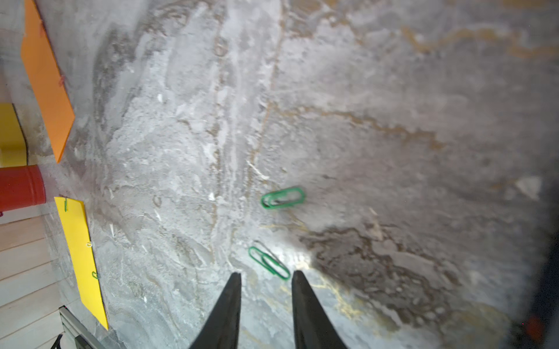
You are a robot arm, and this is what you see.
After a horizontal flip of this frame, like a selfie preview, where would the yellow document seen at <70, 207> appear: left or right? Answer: Right
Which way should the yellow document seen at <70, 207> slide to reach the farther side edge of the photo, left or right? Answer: Right
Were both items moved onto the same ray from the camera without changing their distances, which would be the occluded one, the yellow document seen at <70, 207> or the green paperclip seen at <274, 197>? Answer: The yellow document
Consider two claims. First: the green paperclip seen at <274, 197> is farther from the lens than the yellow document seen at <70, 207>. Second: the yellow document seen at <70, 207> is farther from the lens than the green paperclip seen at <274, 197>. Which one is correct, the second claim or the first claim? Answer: The second claim
